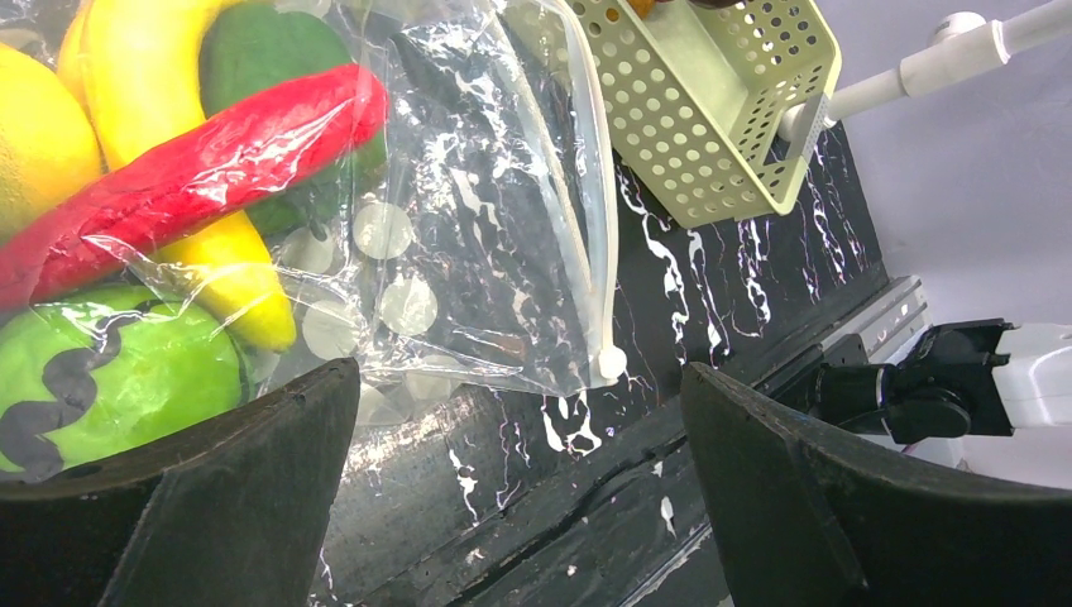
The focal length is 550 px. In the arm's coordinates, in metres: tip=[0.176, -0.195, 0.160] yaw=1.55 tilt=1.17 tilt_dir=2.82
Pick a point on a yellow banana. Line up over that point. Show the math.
Yellow banana: pixel (139, 76)
Where the gripper would land: (347, 393)
Gap right in the picture: about -0.098 m
Gap up in the picture: about 0.095 m
Picture right, in the arm's axes = (cos(yaw), sin(yaw)) = (cos(1.55), sin(1.55)) = (0.021, 1.000)
Picture up, in the arm's axes = (-sin(yaw), cos(yaw)) = (-1.000, 0.021)
Move = gap right * picture right + gap up * picture up = -0.098 * (0.021, 1.000) + 0.095 * (-1.000, 0.021) = (-0.097, -0.096) m
Target = tip + move = (0.176, -0.195) + (-0.097, -0.096) = (0.079, -0.291) m
Length of the move = sqrt((-0.097)^2 + (-0.096)^2) = 0.136 m
Already lined up (within 0.02 m)? 0.136 >= 0.02, so no
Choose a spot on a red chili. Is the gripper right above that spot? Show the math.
Red chili: pixel (191, 166)
Where the gripper would land: (347, 393)
Gap right in the picture: about -0.080 m
Gap up in the picture: about 0.062 m
Picture right, in the arm's axes = (cos(yaw), sin(yaw)) = (cos(1.55), sin(1.55)) = (0.021, 1.000)
Picture up, in the arm's axes = (-sin(yaw), cos(yaw)) = (-1.000, 0.021)
Move = gap right * picture right + gap up * picture up = -0.080 * (0.021, 1.000) + 0.062 * (-1.000, 0.021) = (-0.064, -0.079) m
Target = tip + move = (0.176, -0.195) + (-0.064, -0.079) = (0.112, -0.274) m
Length of the move = sqrt((-0.064)^2 + (-0.079)^2) = 0.102 m
Lined up (within 0.02 m)? 0.102 >= 0.02, so no
